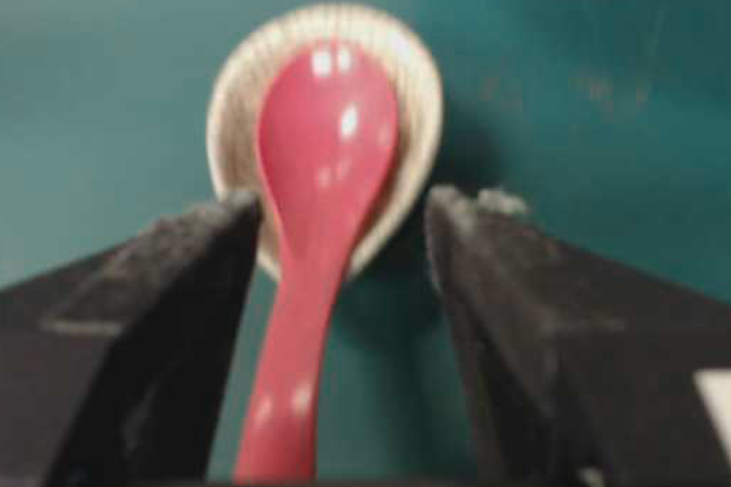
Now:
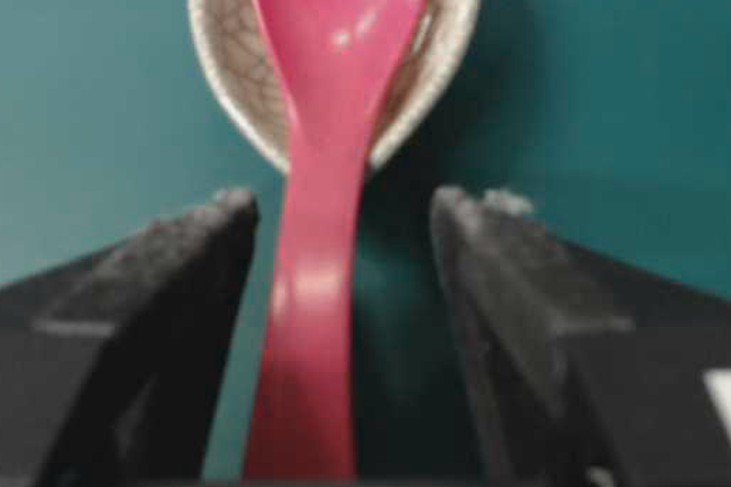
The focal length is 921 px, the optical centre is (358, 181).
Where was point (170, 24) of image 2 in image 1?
[192, 155]
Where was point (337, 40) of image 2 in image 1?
[321, 177]
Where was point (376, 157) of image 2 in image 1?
[353, 265]
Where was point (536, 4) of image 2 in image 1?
[495, 139]
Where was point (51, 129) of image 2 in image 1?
[91, 243]
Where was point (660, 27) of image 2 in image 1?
[599, 159]
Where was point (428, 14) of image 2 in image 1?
[398, 153]
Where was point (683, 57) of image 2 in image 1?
[617, 184]
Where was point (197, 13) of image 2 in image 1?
[211, 151]
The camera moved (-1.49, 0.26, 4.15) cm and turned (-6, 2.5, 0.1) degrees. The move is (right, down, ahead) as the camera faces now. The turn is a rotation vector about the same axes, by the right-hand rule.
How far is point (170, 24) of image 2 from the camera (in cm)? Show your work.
In image 1: (192, 155)
Lens distortion: small
Corrected for the turn = (192, 155) rotated by (6, -2.5, -0.1) degrees = (148, 57)
Parallax in y = 57 − 24 = 33 px
Pixels from centre = 57 − 181 = -124 px
Depth = (focal length × move down − pixels from centre × move ahead) / parallax = (921 × 0.26 − (-124) × 4.15) / 33 = (239.46 − (-514.6)) / 33 = 754.06 / 33 = 22.9 cm
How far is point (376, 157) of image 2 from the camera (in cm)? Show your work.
In image 1: (353, 265)
Lens distortion: small
Corrected for the turn = (353, 265) rotated by (6, -2.5, -0.1) degrees = (313, 168)
Parallax in x = 313 − 376 = -63 px
Pixels from centre = 313 − 358 = -45 px
Depth = (focal length × move right − pixels from centre × move ahead) / parallax = (921 × (-1.49) − (-45) × 4.15) / (-63) = (-1372.29 − (-186.75)) / (-63) = -1185.54 / (-63) = 18.8 cm
